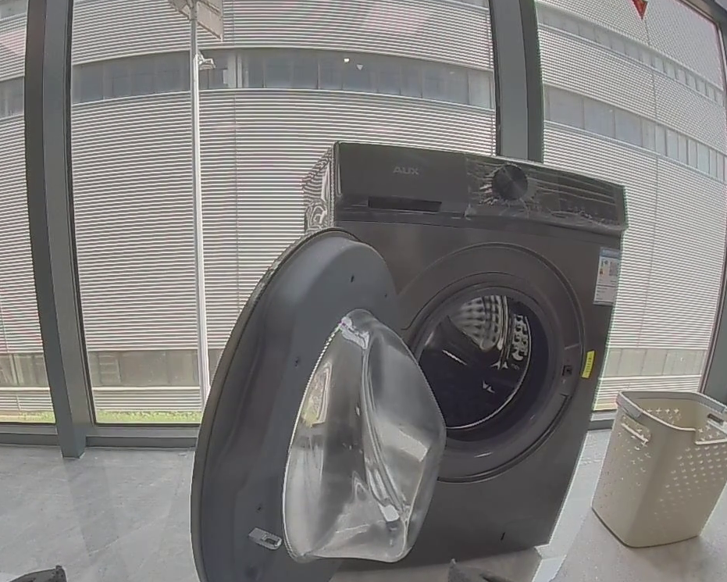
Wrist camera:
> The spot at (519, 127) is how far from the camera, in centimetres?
130.3
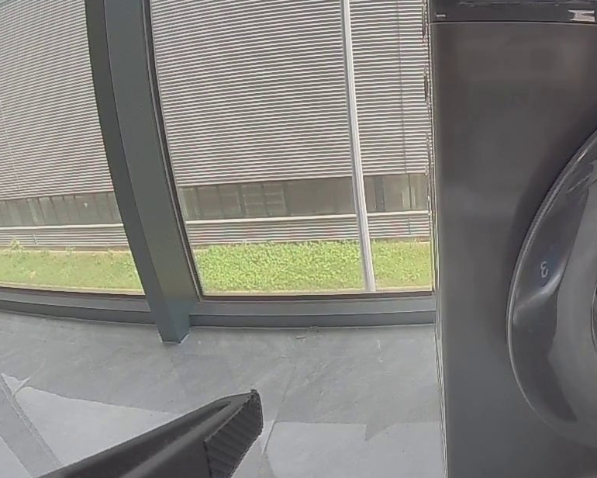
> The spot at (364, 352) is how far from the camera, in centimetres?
100.9
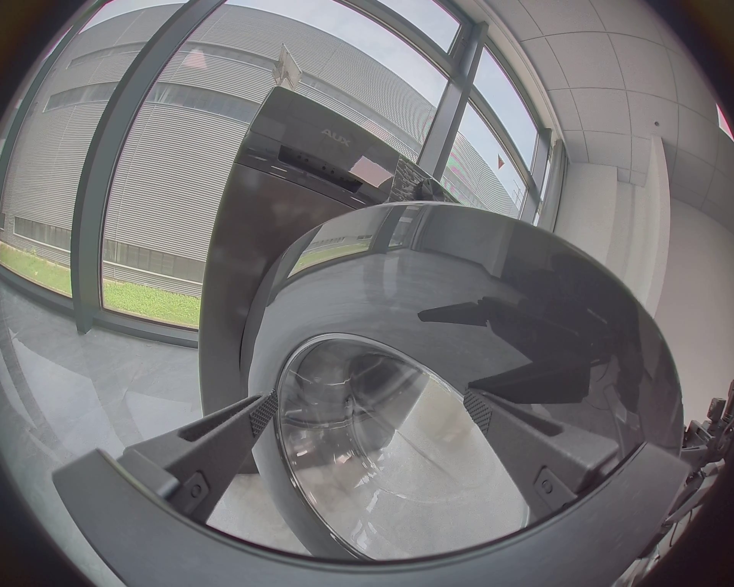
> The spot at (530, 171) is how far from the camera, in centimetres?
150.5
